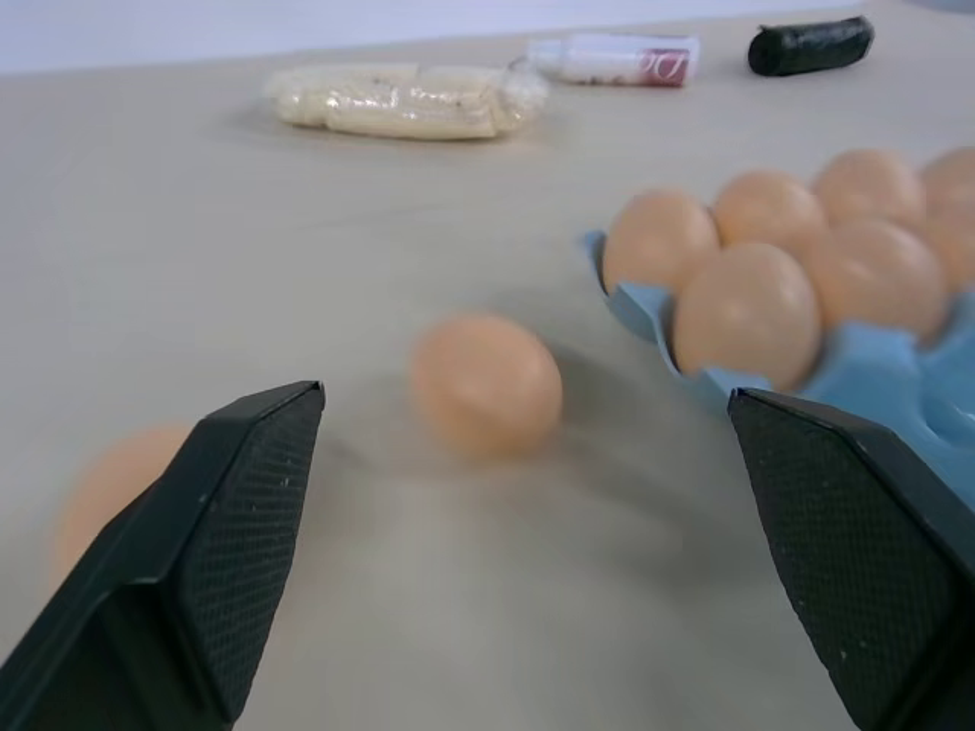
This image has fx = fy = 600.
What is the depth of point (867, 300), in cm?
16.2
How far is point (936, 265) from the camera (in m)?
0.169
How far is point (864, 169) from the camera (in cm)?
21.7
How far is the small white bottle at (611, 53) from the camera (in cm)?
46.2
